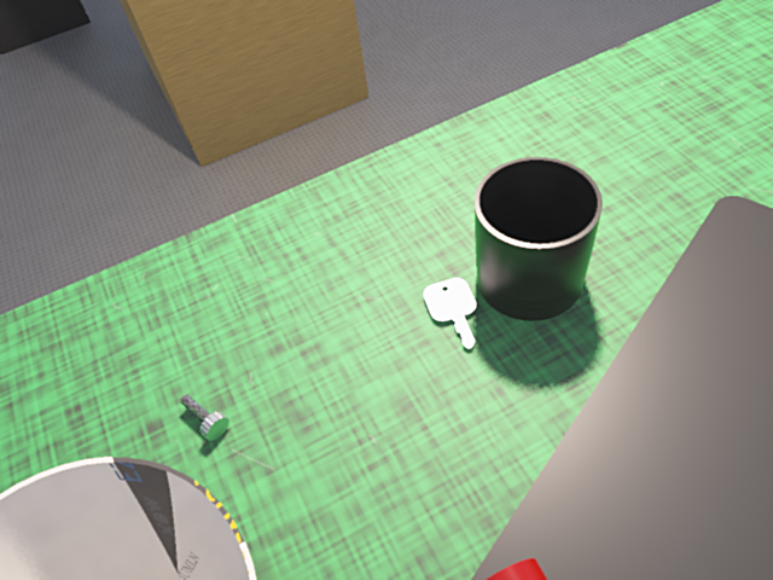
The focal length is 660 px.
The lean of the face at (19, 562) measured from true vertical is 28 deg.
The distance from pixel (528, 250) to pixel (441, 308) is 73 millimetres.
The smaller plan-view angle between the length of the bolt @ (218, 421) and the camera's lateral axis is 41 deg.
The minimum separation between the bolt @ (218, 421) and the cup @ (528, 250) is 153 millimetres.
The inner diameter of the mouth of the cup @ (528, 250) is 58 millimetres.
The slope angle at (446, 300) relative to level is 0 deg.
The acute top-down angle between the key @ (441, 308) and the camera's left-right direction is 74 deg.
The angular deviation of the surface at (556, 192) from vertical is 1 deg.
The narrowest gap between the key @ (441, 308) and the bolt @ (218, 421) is 122 millimetres.
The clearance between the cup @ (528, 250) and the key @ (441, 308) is 6 millimetres.
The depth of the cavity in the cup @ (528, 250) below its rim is 60 millimetres.
